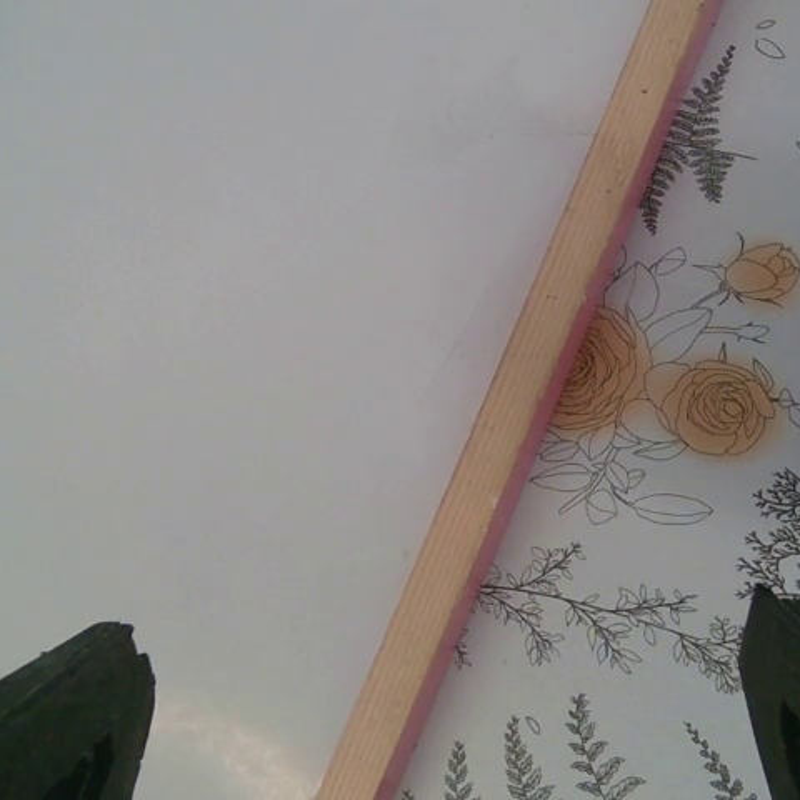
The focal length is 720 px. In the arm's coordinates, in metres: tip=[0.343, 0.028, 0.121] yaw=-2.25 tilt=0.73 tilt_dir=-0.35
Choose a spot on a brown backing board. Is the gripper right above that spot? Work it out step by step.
Brown backing board: at (394, 695)
Going straight down, the gripper lands at: (560, 618)
Gap right in the picture ≈ -0.046 m
Gap up in the picture ≈ -0.022 m
Picture right, in the arm's axes = (cos(yaw), sin(yaw)) = (cos(-2.25), sin(-2.25)) = (-0.628, -0.778)
Picture up, in the arm's axes = (-sin(yaw), cos(yaw)) = (0.778, -0.628)
Move = gap right · picture right + gap up · picture up = -0.046 · (-0.628, -0.778) + (-0.022) · (0.778, -0.628) = (0.012, 0.050) m
New position = tip + move = (0.343, 0.028) + (0.012, 0.050) = (0.355, 0.078) m
Length of the move = √(0.012² + 0.050²) = 0.051 m
Lined up (within 0.02 m)? 0.051 ≥ 0.02, so no
